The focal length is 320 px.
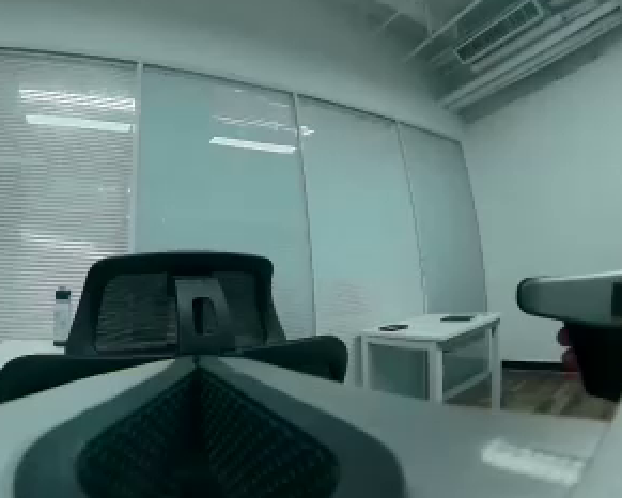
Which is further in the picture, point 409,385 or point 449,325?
point 409,385

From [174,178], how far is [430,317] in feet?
6.66

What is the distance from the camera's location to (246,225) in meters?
1.80

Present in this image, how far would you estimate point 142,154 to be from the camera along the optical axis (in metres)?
1.46

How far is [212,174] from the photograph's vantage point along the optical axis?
1702mm

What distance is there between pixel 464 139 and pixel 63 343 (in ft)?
13.16

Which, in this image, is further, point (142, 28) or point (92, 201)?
point (142, 28)

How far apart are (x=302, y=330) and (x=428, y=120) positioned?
2392 millimetres

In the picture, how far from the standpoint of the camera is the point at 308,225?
81.37 inches

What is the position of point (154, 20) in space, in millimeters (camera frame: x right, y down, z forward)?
(-868, -1448, 1548)

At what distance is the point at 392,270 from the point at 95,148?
2126mm

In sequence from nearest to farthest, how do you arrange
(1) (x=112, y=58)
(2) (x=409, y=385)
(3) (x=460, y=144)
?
1. (1) (x=112, y=58)
2. (2) (x=409, y=385)
3. (3) (x=460, y=144)

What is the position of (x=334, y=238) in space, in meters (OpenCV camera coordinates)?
(0.151, -0.068, 2.177)

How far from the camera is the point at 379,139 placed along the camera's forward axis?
261.9 cm

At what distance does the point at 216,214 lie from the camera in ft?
5.57

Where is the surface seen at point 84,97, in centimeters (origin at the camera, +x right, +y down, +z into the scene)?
(-114.0, -81.0, 127.9)

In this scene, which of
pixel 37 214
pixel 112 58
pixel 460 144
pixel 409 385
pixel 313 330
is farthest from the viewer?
pixel 460 144

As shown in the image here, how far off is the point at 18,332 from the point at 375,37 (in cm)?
365.0

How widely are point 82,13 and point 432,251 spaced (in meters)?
3.10

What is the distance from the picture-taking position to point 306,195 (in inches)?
82.05

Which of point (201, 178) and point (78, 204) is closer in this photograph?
point (78, 204)

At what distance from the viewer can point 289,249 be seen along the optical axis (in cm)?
196.5

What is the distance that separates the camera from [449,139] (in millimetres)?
3340
